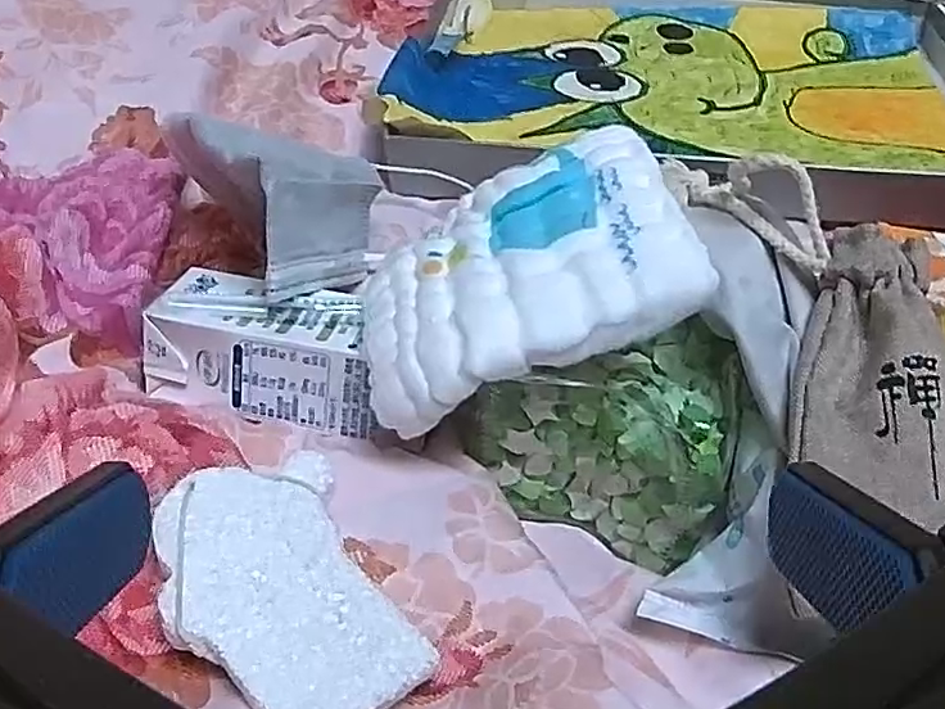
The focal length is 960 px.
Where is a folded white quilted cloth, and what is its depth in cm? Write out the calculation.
Pixel: (538, 275)
Endpoints: (363, 343), (683, 209)
Apparent size = √((683 - 363)² + (343 - 209)²) = 347 px
Actual size ≈ 11.7 cm
Depth = focal length × actual size / apparent size = 960 × 11.7 / 347 = 32.4 cm
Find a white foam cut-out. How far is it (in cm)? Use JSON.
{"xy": [281, 595], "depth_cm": 27.0}
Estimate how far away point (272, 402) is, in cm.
35.5
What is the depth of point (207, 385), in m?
0.358
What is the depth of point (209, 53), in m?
0.536
